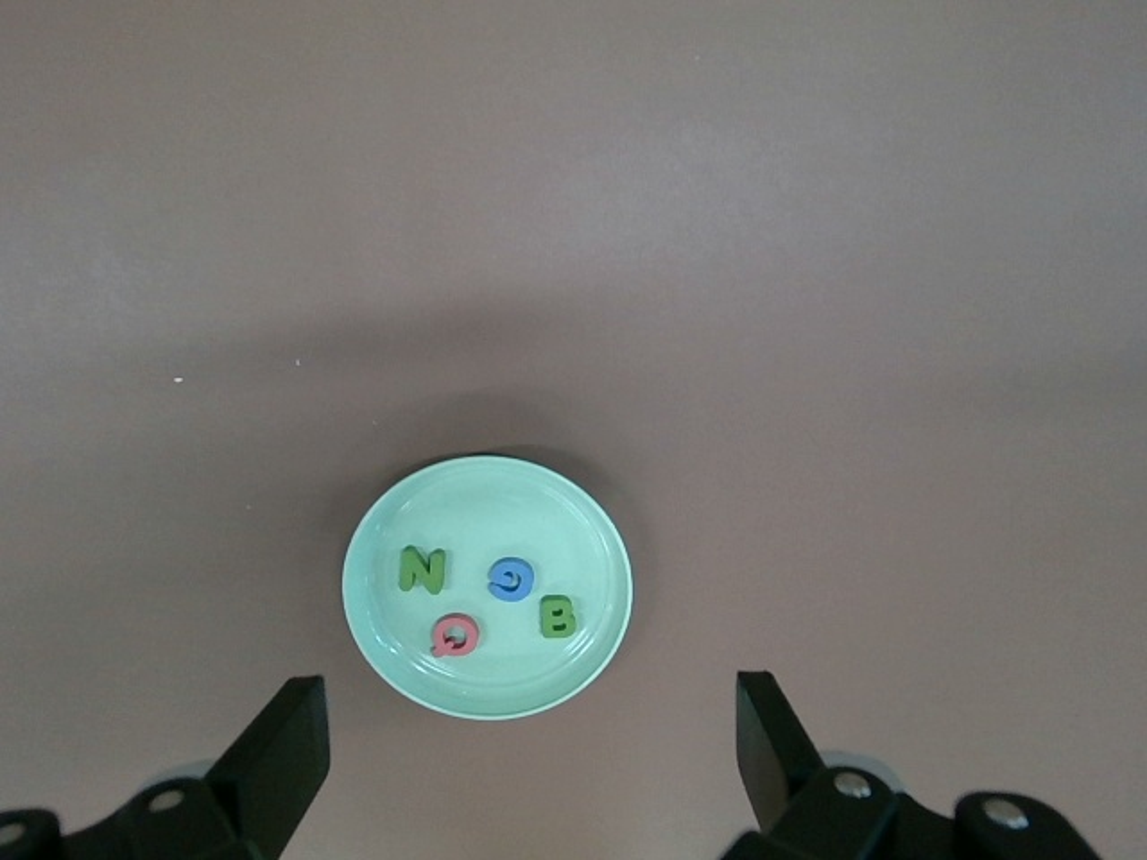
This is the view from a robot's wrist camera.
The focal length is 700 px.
Hey, how would you shift the green letter at column 413, row 565 so it ends up where the mint green plate at column 484, row 509 is? Use the camera's left/right, up/down and forward/back. (in centimeters) right by 5.1, then up by 3.9, then back by 0.3
Is the mint green plate at column 484, row 509 narrow enough to fit between fingers that open to 40cm? yep
